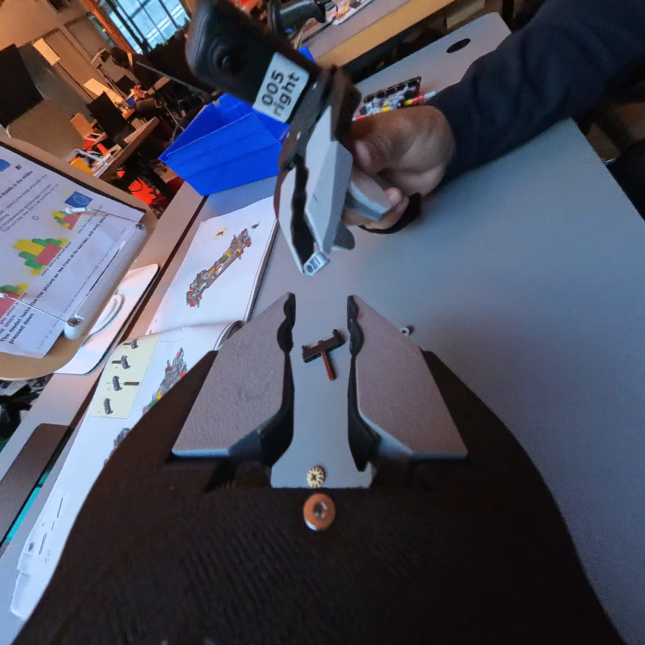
[INFO] far object point x=445, y=12 vs point x=561, y=83: Point x=445, y=12.
[INFO] far object point x=258, y=357 vs point x=378, y=439: Point x=258, y=357.
[INFO] far object point x=87, y=146 vs point x=496, y=16: Point x=87, y=146.
[INFO] Euclidean distance point x=496, y=16 to point x=87, y=146: 499.8 centimetres.
[INFO] point x=561, y=83 ↔ point x=378, y=439 distance: 33.9 centimetres.
[INFO] point x=291, y=27 z-depth: 71.5 centimetres.
